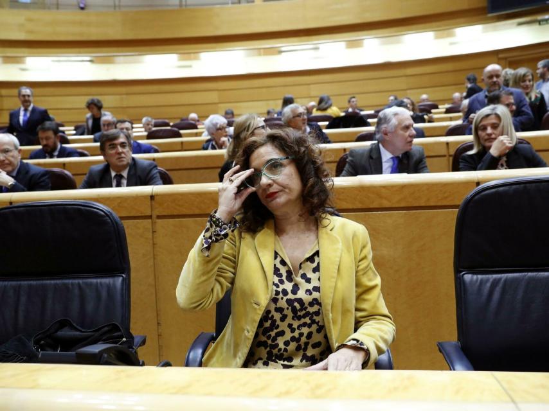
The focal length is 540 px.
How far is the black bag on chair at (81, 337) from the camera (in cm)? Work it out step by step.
Opposite edges: (32, 340), (132, 336)
Real size ≈ 27.3 cm
Size in the image = √((132 − 32)² + (340 − 336)²) = 100 px
Depth = focal length × real size ÷ size in the image = 540 × 27.3 ÷ 100 = 147.4 cm
